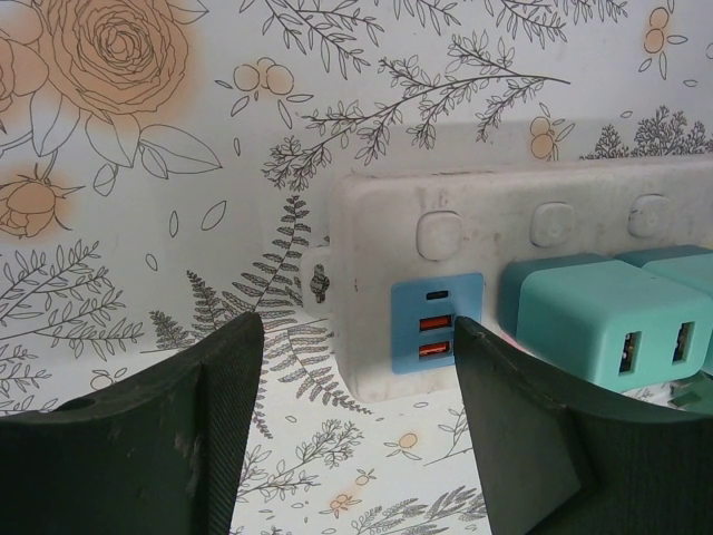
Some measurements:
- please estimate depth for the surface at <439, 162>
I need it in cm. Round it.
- 16 cm, roughly.
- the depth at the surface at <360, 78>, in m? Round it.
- The depth is 0.15 m.
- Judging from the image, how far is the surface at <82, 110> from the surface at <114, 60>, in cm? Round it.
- It's about 2 cm.
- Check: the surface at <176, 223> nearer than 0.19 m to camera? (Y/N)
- Y.
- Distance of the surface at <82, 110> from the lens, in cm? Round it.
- The surface at <82, 110> sits about 13 cm away.
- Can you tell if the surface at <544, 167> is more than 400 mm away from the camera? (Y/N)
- N.
